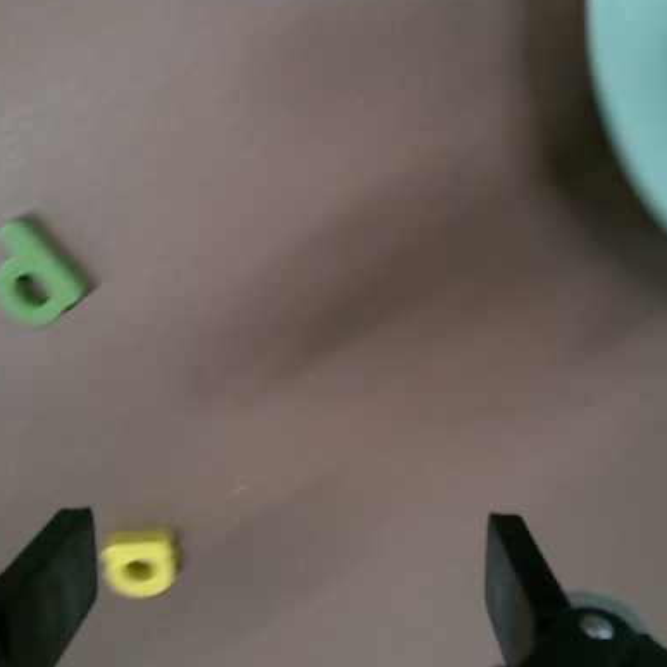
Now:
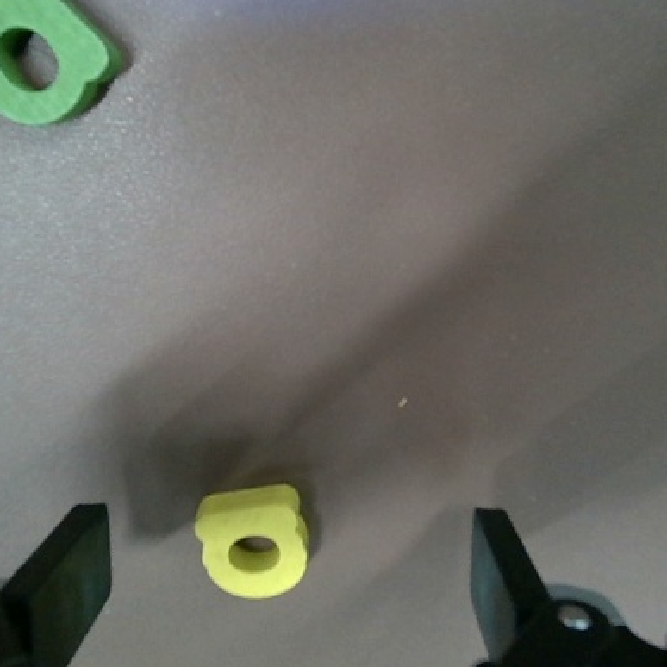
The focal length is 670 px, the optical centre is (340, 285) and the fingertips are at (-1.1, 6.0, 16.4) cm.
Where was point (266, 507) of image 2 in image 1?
[151, 543]
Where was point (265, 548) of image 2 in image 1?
[148, 567]
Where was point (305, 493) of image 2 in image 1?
[178, 535]
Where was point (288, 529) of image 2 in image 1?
[163, 558]
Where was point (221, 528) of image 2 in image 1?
[121, 554]
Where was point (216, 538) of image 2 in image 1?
[116, 560]
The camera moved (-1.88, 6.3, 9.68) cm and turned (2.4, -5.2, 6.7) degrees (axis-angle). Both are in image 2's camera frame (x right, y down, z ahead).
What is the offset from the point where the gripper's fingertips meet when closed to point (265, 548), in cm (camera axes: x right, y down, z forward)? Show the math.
In image 1: (148, 567)
Lens distortion: small
Without the rotation = (148, 567) rotated by (-2.4, 5.2, -6.7) degrees = (245, 612)
Parallax in y = 612 - 548 = 64 px
Pixels from centre = 612 - 285 = 327 px
Depth = (focal length * move down - pixels from centre * move ahead) / parallax = (670 * 6.3 - 327 * 9.68) / 64 = (4221 - 3165.36) / 64 = 1055.64 / 64 = 16.5 cm
Right of the camera = (x - centre x) * depth / focal length = (265 - 340) * 16.5 / 670 = -1.8 cm
Down from the camera = (y - centre y) * depth / focal length = (548 - 285) * 16.5 / 670 = 6.5 cm
Offset = (right, down, depth) - fingertips = (-1.8, 6.5, 16.5) - (-1.1, 6.0, 16.4) = (-0.7, 0.5, 0.1) cm
Would closing now pinch that exact spot? yes
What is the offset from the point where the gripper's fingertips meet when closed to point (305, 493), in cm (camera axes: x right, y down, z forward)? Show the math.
In image 1: (178, 535)
Lens distortion: small
Without the rotation = (178, 535) rotated by (-2.4, 5.2, -6.7) degrees = (271, 577)
Parallax in y = 577 - 493 = 84 px
Pixels from centre = 577 - 285 = 292 px
Depth = (focal length * move down - pixels from centre * move ahead) / parallax = (670 * 6.3 - 292 * 9.68) / 84 = (4221 - 2826.56) / 84 = 1394.44 / 84 = 16.6 cm
Right of the camera = (x - centre x) * depth / focal length = (305 - 340) * 16.6 / 670 = -0.9 cm
Down from the camera = (y - centre y) * depth / focal length = (493 - 285) * 16.6 / 670 = 5.2 cm
Offset = (right, down, depth) - fingertips = (-0.9, 5.2, 16.6) - (-1.1, 6.0, 16.4) = (0.2, -0.8, 0.2) cm
Would closing now pinch that exact spot? yes
